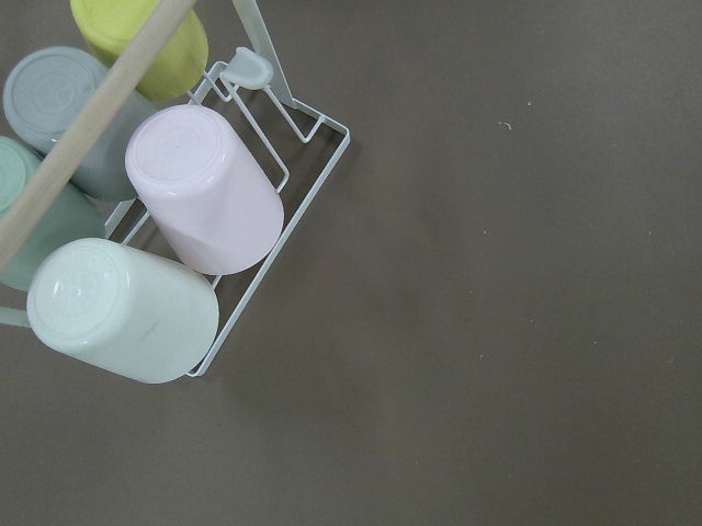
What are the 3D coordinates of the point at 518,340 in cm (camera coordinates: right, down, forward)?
(12.5, 5.6, 38.3)

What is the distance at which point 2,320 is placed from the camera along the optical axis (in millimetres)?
255

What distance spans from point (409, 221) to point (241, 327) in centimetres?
15.6

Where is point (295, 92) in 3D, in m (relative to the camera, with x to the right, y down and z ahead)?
(-0.047, -0.147, 0.433)

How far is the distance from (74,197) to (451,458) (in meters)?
0.31

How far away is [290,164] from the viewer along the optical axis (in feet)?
1.38

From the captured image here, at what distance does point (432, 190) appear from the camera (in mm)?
409

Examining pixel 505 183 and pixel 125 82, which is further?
pixel 505 183

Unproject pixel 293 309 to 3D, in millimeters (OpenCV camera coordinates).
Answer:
(-45, 34, 398)

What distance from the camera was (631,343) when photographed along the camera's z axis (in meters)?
0.38

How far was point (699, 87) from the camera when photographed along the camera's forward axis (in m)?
0.41

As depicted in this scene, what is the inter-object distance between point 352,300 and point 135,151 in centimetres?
19.8

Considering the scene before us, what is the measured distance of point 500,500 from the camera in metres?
0.36

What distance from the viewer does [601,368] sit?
1.233ft

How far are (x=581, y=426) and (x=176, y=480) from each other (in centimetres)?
30.1

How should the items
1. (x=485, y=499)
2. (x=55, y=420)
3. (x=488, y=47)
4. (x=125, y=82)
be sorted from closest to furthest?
(x=125, y=82), (x=485, y=499), (x=55, y=420), (x=488, y=47)

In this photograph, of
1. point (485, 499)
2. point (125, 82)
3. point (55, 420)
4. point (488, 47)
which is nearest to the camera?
point (125, 82)

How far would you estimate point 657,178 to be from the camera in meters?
0.40

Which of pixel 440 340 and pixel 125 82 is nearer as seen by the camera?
pixel 125 82

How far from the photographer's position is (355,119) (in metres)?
0.42

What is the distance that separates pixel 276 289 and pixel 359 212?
90 millimetres

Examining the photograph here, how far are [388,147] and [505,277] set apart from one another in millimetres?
140

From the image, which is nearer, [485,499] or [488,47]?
[485,499]
